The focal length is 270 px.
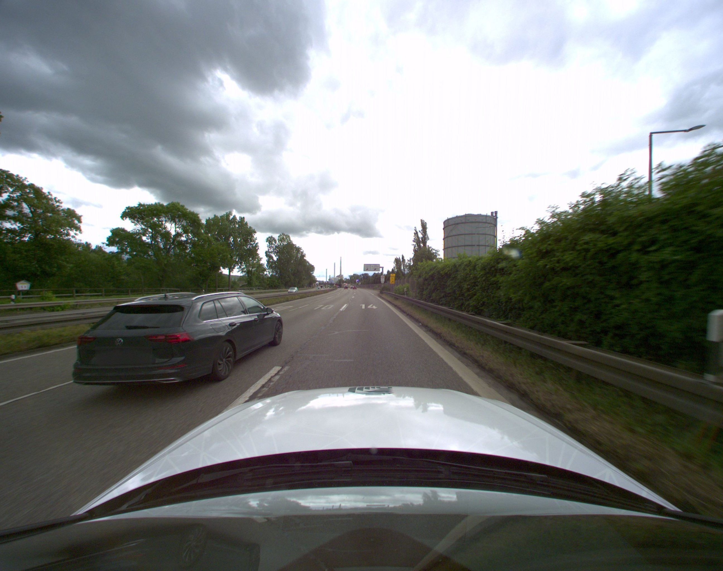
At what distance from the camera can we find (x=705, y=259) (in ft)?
8.88

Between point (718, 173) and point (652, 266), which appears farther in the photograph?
point (652, 266)

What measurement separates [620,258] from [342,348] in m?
5.33

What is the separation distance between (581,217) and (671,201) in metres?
1.21

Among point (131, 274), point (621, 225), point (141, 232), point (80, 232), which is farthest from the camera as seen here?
point (131, 274)

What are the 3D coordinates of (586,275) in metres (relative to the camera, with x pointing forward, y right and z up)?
(3.97, 3.23, 0.13)

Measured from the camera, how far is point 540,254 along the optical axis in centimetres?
527

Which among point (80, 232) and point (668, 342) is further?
point (80, 232)

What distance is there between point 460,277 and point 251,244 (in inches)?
2533

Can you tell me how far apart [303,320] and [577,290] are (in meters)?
10.2

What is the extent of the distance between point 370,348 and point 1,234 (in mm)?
35944

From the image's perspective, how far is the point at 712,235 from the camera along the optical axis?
2.54 meters

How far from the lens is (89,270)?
34.1 m

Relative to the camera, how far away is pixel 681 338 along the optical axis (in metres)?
2.85

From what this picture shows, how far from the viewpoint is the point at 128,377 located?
2.92 metres

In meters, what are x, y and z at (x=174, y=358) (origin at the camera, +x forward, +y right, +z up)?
(3.39, -2.41, -0.92)

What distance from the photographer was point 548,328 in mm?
4973

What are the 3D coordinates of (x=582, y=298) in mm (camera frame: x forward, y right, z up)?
(4341, 3463, -236)

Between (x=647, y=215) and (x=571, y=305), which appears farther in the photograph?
(x=571, y=305)

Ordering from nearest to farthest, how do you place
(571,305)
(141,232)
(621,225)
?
(621,225), (571,305), (141,232)

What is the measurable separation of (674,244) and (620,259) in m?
0.47

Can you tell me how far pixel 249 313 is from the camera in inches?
226

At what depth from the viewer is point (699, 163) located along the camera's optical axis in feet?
10.4
